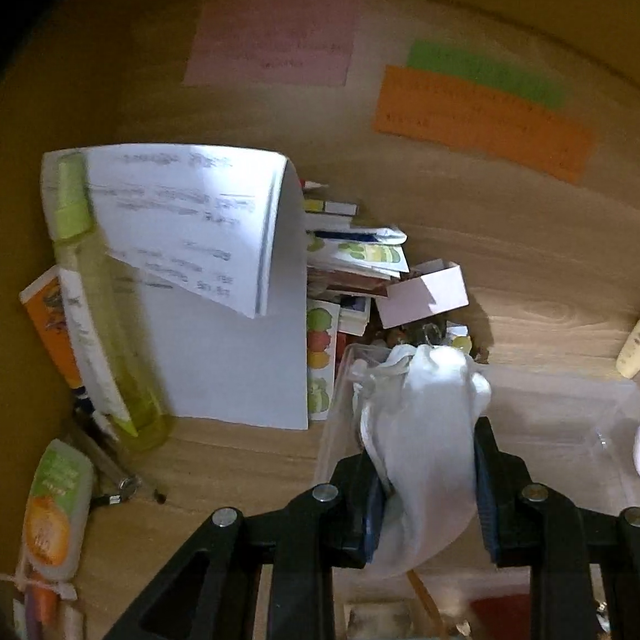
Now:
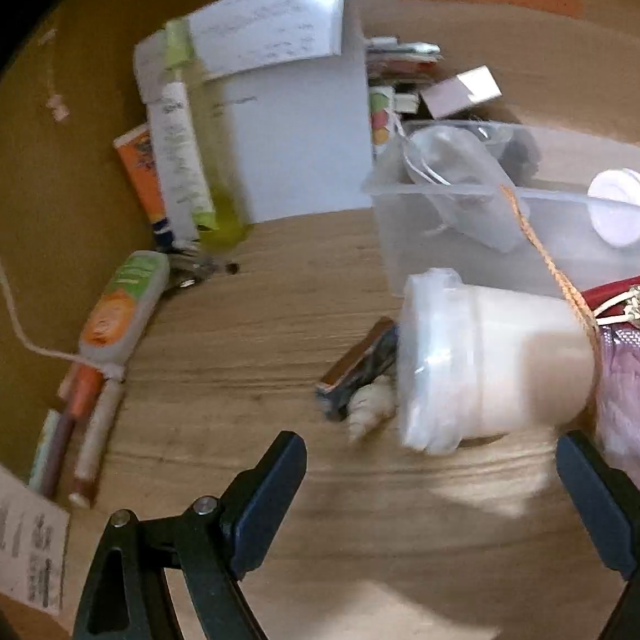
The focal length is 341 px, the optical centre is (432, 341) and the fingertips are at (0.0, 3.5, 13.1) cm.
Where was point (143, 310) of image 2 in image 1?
[77, 526]
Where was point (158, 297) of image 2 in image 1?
[88, 508]
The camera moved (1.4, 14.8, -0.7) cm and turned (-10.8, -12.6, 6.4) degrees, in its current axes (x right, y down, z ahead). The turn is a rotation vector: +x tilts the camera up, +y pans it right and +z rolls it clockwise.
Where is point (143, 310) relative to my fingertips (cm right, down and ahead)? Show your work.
In image 1: (77, 526)
Lens distortion: too large to triangulate
Depth ≈ 17.9 cm
Right of the camera ≈ -20.8 cm
Down from the camera ≈ -2.2 cm
Offset = (right, down, depth) - fingertips = (-20.8, -2.2, 17.9) - (0.0, 3.5, 13.1) = (-20.8, -5.7, 4.8) cm
If I closed now, would that point be between the fingertips? no
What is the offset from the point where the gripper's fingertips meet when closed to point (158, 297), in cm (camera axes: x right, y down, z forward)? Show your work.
In image 1: (88, 508)
Lens distortion: too large to triangulate
Depth ≈ 19.9 cm
Right of the camera ≈ -21.2 cm
Down from the camera ≈ -3.4 cm
Offset = (right, down, depth) - fingertips = (-21.2, -3.4, 19.9) - (0.0, 3.5, 13.1) = (-21.2, -6.9, 6.8) cm
If I closed now, would that point be between the fingertips? no
